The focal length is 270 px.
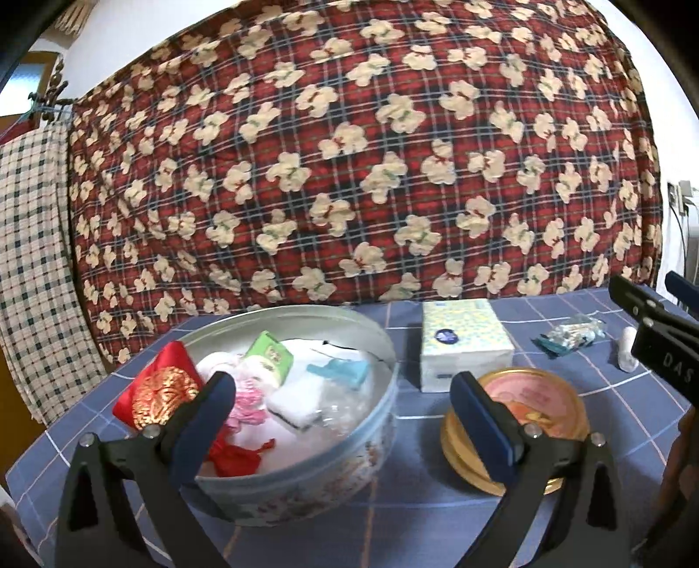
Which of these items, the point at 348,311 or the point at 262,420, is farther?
the point at 348,311

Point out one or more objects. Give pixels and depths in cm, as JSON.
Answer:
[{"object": "red pouch", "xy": [160, 389], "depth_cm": 14.9}, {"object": "green packet", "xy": [269, 355], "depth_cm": 27.8}]

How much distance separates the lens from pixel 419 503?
138 mm

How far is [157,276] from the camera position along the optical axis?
1.853 ft

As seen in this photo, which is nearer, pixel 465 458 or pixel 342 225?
pixel 465 458

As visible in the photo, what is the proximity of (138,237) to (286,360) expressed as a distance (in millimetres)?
563

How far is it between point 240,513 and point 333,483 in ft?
0.21

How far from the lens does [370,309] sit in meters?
0.47

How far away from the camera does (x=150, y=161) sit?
421 mm

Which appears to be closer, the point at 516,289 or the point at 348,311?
the point at 348,311

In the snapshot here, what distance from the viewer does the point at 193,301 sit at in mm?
568

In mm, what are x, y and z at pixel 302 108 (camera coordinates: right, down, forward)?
(-65, -317, 358)

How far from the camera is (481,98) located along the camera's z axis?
30.8cm

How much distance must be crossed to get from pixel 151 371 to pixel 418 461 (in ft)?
0.71

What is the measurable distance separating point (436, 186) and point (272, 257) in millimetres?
307

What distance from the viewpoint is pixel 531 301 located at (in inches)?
16.05

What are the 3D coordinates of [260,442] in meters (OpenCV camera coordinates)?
(-0.070, 0.124, 0.200)

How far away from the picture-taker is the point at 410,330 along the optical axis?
14.98 inches
